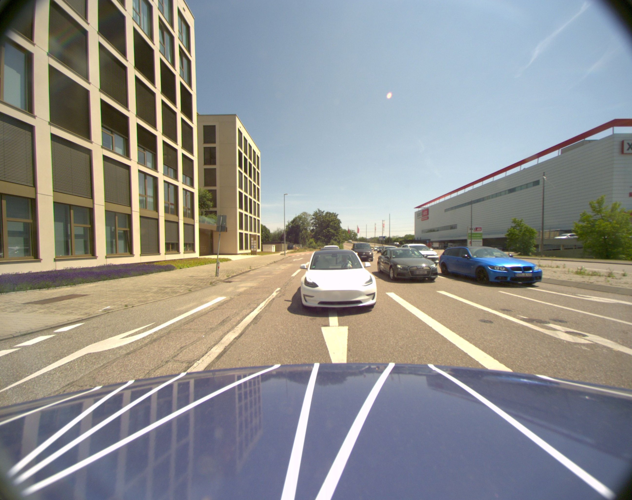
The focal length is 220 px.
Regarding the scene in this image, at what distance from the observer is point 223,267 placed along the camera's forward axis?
18.2 metres

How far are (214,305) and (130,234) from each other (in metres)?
14.1

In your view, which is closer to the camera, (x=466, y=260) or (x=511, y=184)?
(x=466, y=260)

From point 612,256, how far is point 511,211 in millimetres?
65626

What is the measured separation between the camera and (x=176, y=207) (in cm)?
2161

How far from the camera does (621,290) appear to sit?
6.70 meters

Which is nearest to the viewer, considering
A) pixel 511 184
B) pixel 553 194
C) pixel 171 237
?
pixel 171 237

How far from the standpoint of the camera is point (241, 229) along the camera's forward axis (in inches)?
1512

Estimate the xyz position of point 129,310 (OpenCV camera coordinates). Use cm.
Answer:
(-552, 171, 652)

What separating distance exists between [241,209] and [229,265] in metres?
20.2

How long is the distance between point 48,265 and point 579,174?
9677 centimetres

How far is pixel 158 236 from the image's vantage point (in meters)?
19.0

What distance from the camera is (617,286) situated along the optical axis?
738 cm

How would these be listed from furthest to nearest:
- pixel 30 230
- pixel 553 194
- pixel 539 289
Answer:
pixel 553 194
pixel 30 230
pixel 539 289

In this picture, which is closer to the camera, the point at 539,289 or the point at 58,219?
the point at 539,289

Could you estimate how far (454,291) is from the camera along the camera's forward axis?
7.71 metres

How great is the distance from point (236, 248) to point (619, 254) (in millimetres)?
50079

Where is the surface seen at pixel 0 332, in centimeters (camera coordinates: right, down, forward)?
(-686, 173, 480)

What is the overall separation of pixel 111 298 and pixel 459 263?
13.5 m

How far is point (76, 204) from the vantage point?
41.6 feet

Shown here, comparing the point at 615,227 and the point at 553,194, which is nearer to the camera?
the point at 615,227

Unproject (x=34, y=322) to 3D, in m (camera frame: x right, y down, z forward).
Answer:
(-6.85, 1.69, 5.37)

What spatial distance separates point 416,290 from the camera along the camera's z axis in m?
7.87
